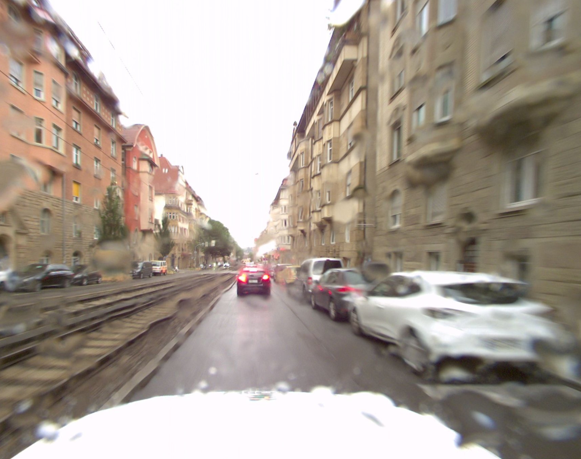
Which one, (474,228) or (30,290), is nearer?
(474,228)

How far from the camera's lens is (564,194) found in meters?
8.26

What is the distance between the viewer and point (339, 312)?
8848 millimetres

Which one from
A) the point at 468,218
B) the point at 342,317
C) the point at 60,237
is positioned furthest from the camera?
the point at 60,237

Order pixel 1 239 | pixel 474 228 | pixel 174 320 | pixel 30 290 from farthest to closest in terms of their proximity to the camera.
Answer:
pixel 1 239, pixel 30 290, pixel 474 228, pixel 174 320

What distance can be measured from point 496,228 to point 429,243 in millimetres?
3393

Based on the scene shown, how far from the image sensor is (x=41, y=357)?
4.98 m

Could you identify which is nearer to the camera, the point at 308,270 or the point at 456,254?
the point at 456,254

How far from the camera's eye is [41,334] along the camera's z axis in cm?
600

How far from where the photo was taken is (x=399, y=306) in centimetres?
552

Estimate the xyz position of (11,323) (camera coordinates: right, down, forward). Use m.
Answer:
(-7.65, 2.49, 7.76)

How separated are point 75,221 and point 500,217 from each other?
32238 millimetres

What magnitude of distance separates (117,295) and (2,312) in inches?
265

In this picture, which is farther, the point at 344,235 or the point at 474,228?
the point at 344,235

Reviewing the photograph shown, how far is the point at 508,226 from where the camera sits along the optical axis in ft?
32.1

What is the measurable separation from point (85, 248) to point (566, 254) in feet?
111

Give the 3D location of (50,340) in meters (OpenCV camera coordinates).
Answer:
(-5.02, 2.28, 6.00)

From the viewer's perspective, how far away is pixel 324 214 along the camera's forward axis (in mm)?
27699

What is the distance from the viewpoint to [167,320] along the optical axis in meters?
8.38

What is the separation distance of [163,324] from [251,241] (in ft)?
164

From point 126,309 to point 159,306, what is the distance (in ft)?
4.51

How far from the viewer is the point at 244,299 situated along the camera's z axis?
1445cm

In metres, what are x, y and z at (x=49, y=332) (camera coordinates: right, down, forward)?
(-5.27, 2.20, 6.27)
